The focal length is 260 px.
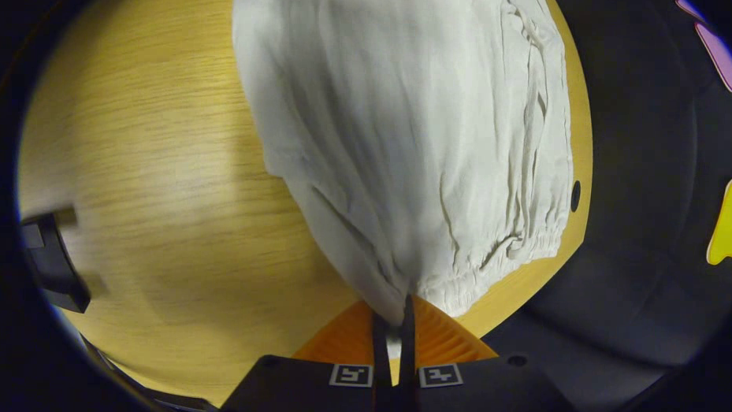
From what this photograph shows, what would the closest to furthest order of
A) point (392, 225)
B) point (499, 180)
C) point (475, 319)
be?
point (392, 225)
point (499, 180)
point (475, 319)

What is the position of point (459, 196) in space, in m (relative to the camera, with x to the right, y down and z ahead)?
(0.057, -0.006, 0.146)

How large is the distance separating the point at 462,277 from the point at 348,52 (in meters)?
0.175

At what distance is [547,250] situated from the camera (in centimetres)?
23.5

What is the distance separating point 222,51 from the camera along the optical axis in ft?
0.252

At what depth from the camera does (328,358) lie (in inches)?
3.15

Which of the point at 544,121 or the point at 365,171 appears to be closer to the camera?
the point at 365,171

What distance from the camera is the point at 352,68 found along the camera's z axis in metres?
0.102

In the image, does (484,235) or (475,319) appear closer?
(484,235)

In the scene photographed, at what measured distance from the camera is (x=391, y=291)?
0.429ft

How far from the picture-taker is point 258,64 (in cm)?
8.4

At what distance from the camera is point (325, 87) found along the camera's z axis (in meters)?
0.100

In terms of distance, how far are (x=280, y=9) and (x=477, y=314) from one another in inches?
12.05

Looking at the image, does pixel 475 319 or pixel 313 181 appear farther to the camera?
pixel 475 319

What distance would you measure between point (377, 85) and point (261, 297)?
0.439 ft

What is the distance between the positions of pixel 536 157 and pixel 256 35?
23.8 cm

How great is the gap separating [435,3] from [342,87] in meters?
0.102

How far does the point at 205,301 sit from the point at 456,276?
156 mm

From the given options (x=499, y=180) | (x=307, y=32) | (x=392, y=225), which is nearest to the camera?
(x=307, y=32)

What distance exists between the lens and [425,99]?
12.2 centimetres

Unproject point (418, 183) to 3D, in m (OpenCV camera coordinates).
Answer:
(0.028, -0.014, 0.131)

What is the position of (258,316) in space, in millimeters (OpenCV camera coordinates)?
(-59, 68, 116)

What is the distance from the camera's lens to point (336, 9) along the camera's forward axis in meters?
0.087
